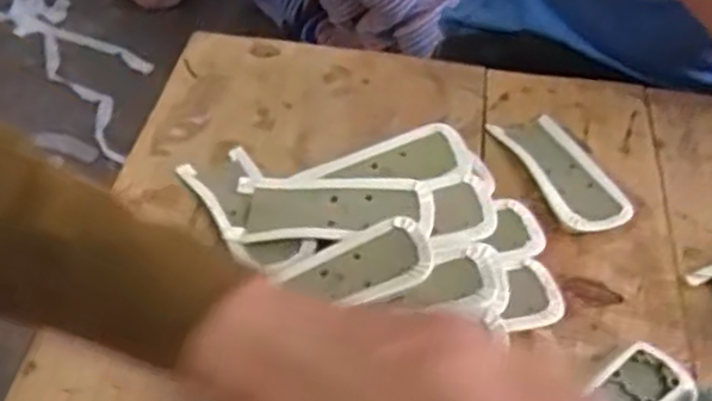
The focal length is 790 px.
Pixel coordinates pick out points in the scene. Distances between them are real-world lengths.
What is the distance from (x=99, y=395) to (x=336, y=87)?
0.289 meters

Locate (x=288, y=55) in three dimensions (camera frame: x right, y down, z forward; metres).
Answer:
(-0.052, -0.111, 0.607)

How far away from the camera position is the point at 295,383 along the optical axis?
252mm

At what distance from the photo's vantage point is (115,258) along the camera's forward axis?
28.2 cm

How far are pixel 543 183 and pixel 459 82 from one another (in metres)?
0.129

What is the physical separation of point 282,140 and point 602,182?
21.4cm

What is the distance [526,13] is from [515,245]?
1.528 ft

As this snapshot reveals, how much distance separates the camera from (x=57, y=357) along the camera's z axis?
1.357ft

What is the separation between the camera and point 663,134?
57.9 cm

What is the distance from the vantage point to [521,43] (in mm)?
810

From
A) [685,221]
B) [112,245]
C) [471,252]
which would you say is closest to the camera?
[112,245]

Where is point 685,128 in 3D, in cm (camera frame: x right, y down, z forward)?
(24.0, -5.2, 58.4)

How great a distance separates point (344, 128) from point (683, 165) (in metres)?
0.238

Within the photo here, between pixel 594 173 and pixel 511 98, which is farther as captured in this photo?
pixel 511 98

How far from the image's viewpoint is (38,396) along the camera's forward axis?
398mm

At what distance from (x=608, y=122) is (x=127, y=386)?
15.15 inches

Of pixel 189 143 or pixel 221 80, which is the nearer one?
pixel 189 143

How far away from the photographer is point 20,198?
11.50 inches

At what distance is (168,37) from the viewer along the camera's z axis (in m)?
1.820

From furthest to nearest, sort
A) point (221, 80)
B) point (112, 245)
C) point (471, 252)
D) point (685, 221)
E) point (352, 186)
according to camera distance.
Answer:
1. point (221, 80)
2. point (685, 221)
3. point (352, 186)
4. point (471, 252)
5. point (112, 245)

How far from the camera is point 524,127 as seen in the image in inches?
22.63

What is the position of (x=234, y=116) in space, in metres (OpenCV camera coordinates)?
(-0.086, -0.059, 0.559)

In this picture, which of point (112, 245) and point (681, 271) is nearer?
point (112, 245)
